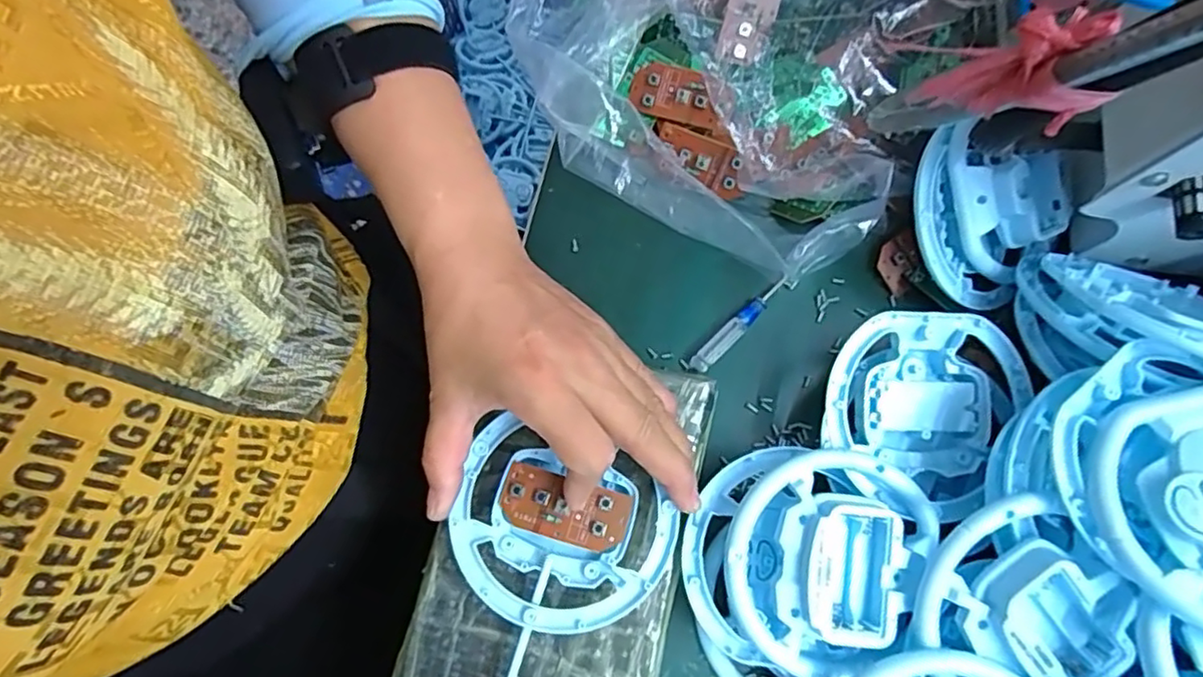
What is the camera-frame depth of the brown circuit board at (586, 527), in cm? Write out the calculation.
Opposite edges: (501, 489), (628, 529)
Actual span across the line of sight ≈ 6.3 cm
Apparent span = √((628 − 501)² + (529 − 489)²) = 133 px
Focal length ≈ 650 px
Depth = focal length × actual span / apparent span = 650 × 6.3 / 133 = 30.8 cm
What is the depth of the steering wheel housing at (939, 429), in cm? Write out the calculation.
Opposite edges: (972, 313), (897, 470)
Actual span across the line of sight ≈ 8.6 cm
Apparent span = √((972 − 897)² + (470 − 313)²) = 174 px
Depth = focal length × actual span / apparent span = 650 × 8.6 / 174 = 32.1 cm
